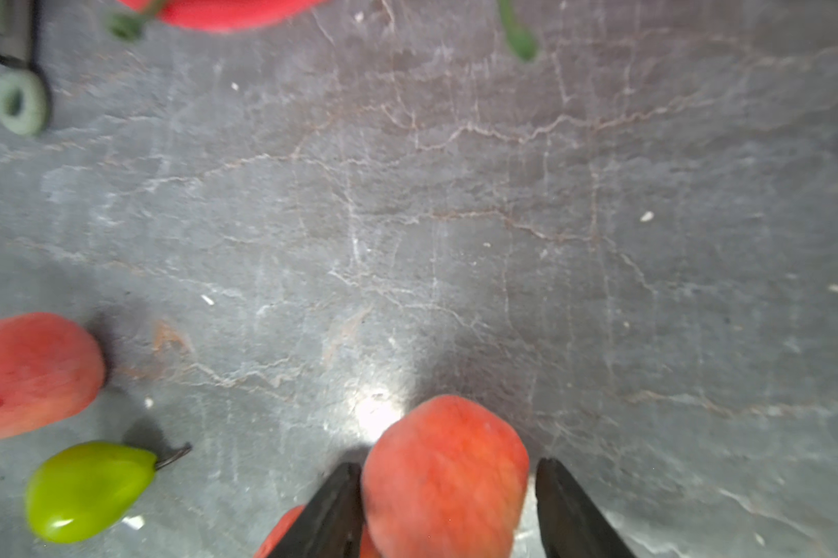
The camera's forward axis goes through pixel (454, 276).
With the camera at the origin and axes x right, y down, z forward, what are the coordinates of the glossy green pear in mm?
(-129, 68, 123)
